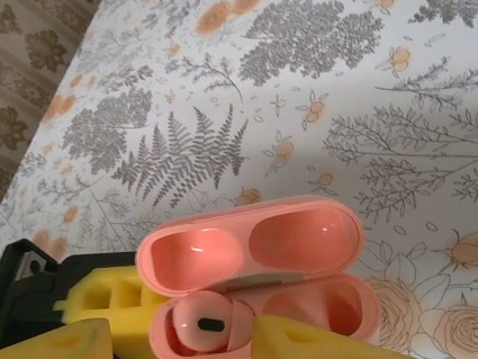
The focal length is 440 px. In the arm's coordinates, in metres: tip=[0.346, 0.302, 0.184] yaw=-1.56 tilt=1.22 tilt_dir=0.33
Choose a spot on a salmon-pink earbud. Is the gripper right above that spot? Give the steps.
Salmon-pink earbud: at (201, 316)
Going straight down, the gripper lands at: (242, 357)
Error right in the picture ≈ -0.007 m
Error up in the picture ≈ 0.010 m
Picture right, in the arm's axes = (cos(yaw), sin(yaw)) = (cos(-1.56), sin(-1.56)) = (0.011, -1.000)
Picture up, in the arm's axes = (-sin(yaw), cos(yaw)) = (1.000, 0.011)
Move = error right * picture right + error up * picture up = -0.007 * (0.011, -1.000) + 0.010 * (1.000, 0.011) = (0.010, 0.007) m
New position = tip + move = (0.346, 0.302) + (0.010, 0.007) = (0.356, 0.309) m
Distance to move = sqrt(0.010^2 + 0.007^2) = 0.012 m
Lined up (within 0.02 m)? 0.012 < 0.02, so yes
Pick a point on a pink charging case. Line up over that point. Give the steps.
Pink charging case: at (274, 257)
Going straight down, the gripper lands at: (242, 357)
Error right in the picture ≈ 0.011 m
Error up in the picture ≈ 0.025 m
Picture right, in the arm's axes = (cos(yaw), sin(yaw)) = (cos(-1.56), sin(-1.56)) = (0.011, -1.000)
Picture up, in the arm's axes = (-sin(yaw), cos(yaw)) = (1.000, 0.011)
Move = error right * picture right + error up * picture up = 0.011 * (0.011, -1.000) + 0.025 * (1.000, 0.011) = (0.025, -0.011) m
New position = tip + move = (0.346, 0.302) + (0.025, -0.011) = (0.371, 0.291) m
Distance to move = sqrt(0.025^2 + (-0.011)^2) = 0.027 m
Already lined up (within 0.02 m)? 0.027 >= 0.02, so no
